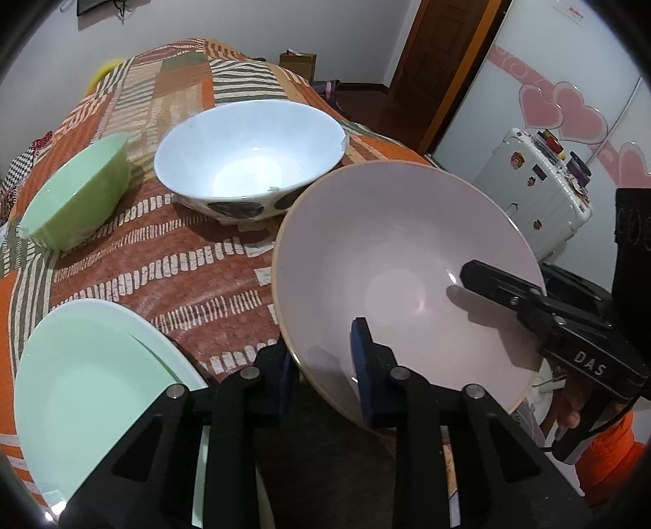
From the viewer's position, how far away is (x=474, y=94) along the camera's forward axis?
2.695 ft

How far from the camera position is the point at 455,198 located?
0.151 meters

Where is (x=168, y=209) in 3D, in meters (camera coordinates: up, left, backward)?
(0.042, 0.124, -0.164)

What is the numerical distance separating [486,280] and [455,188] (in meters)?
0.066

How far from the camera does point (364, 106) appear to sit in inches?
65.63

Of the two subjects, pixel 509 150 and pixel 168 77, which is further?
pixel 509 150

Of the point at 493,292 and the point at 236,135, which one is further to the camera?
the point at 236,135

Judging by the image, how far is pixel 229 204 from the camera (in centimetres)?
13.1

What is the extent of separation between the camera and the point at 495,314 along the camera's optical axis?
133 millimetres

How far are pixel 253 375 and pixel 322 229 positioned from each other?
0.085 m

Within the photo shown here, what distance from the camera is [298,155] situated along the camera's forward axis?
204 millimetres

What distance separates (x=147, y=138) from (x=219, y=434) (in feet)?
1.166

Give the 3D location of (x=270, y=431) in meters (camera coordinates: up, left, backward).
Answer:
(-0.081, 0.027, -0.098)

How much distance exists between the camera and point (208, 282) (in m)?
0.136

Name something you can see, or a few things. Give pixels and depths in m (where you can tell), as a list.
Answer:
- mint green plate (94,391)
- pale pink bowl (399,261): 0.165 m
- white suitcase (537,191)
- green bowl (77,191)
- white bowl (248,159): 0.211 m

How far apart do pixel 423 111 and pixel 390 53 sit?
2.117ft

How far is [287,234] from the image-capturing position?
0.113 meters

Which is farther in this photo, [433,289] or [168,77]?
[168,77]
